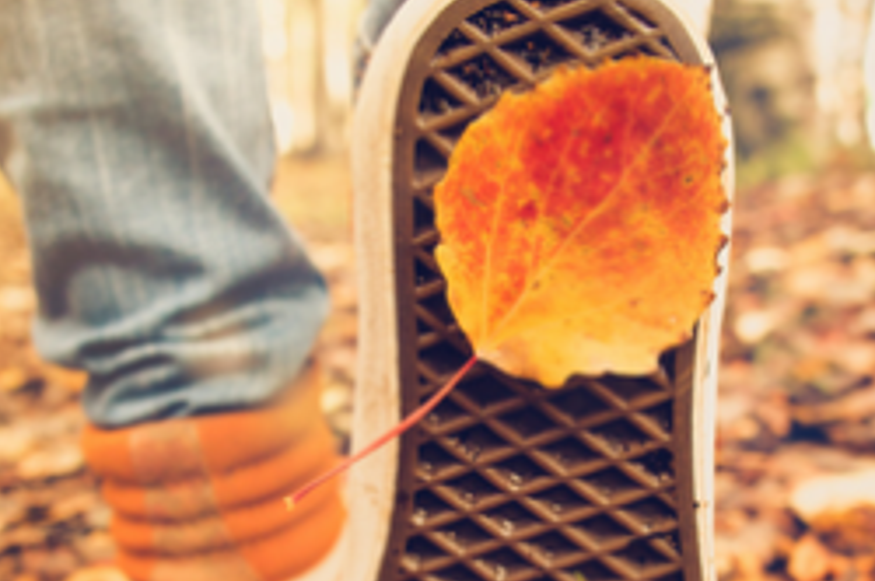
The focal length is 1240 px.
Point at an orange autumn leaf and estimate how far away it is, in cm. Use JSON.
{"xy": [586, 218], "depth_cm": 31.4}
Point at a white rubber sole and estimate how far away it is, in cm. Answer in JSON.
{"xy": [386, 365], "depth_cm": 33.1}
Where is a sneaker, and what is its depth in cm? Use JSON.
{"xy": [509, 498], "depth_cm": 33.3}
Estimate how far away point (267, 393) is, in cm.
41.0
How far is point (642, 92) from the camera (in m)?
0.304
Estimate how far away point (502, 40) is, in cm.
31.0
